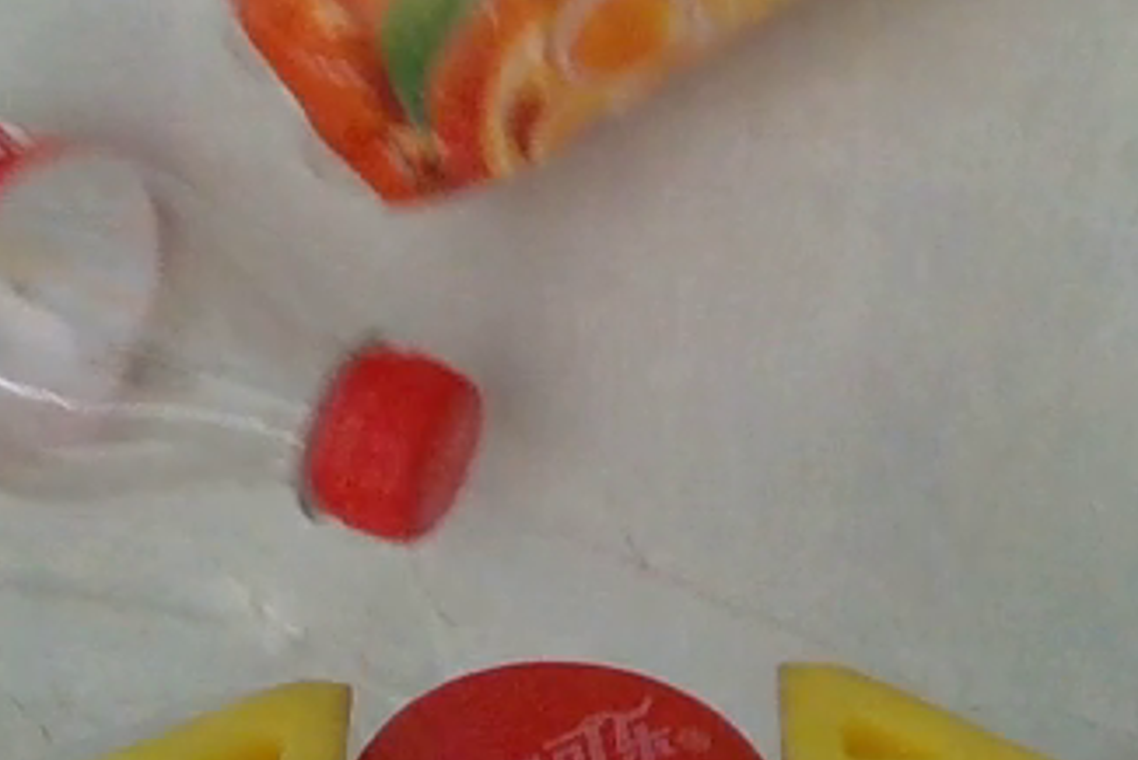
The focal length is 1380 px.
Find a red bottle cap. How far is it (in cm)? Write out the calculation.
Pixel: (397, 425)
Endpoints: (357, 526), (427, 358)
Span in the image = sqrt((427 - 357)**2 + (526 - 358)**2) = 182 px
Physical span ~ 2.8 cm
Depth = focal length * physical span / span in the image = 1380 * 2.8 / 182 = 21.2 cm
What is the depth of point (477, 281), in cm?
25.6
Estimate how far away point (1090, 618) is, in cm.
22.1
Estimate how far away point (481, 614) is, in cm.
25.4
